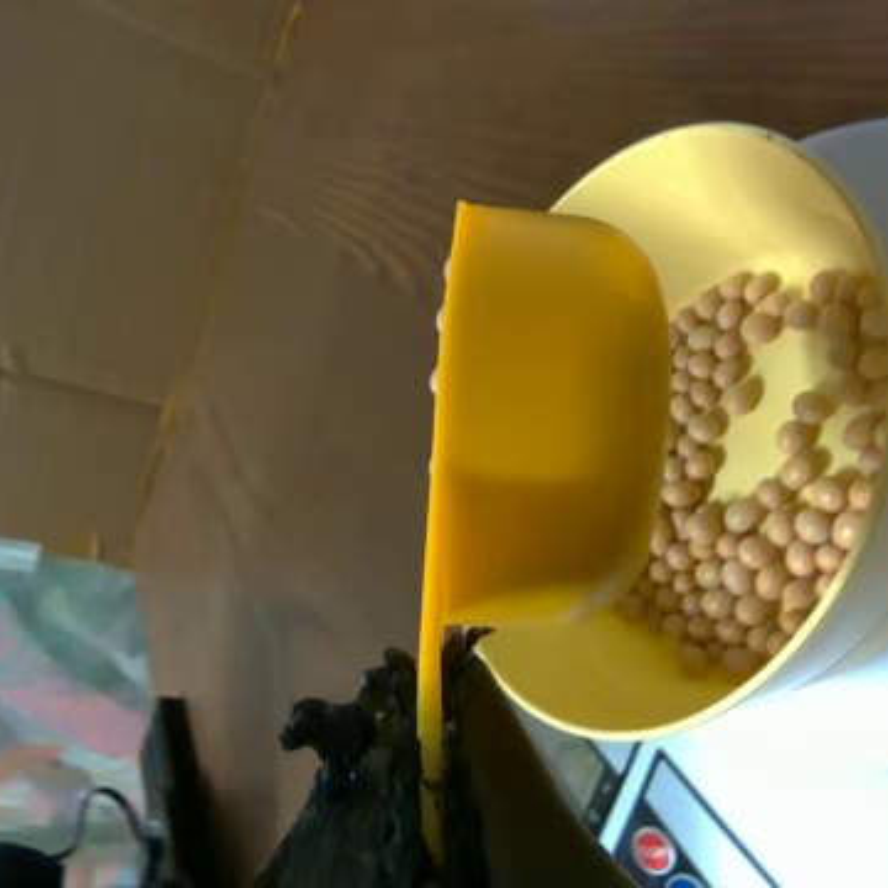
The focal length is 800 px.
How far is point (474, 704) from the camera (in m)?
0.08
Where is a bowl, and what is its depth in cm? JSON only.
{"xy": [726, 205], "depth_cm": 16.6}
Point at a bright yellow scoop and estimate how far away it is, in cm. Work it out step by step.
Location: (551, 405)
Opposite edges: (432, 488), (653, 503)
Apparent size = sqrt((653 - 432)^2 + (503 - 488)^2) = 222 px
Actual size: about 2.8 cm
Depth = focal length * actual size / apparent size = 800 * 2.8 / 222 = 10.1 cm
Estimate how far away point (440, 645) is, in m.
0.09
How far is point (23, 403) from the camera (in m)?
0.87
